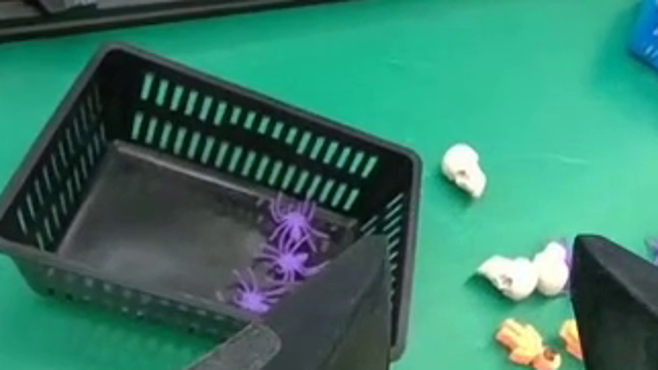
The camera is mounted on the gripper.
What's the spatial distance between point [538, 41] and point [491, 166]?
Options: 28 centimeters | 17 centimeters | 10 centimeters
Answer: 17 centimeters
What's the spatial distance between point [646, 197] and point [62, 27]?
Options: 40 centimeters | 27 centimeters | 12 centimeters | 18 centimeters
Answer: 40 centimeters
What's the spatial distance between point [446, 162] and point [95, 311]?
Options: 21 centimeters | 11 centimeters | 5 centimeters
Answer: 21 centimeters
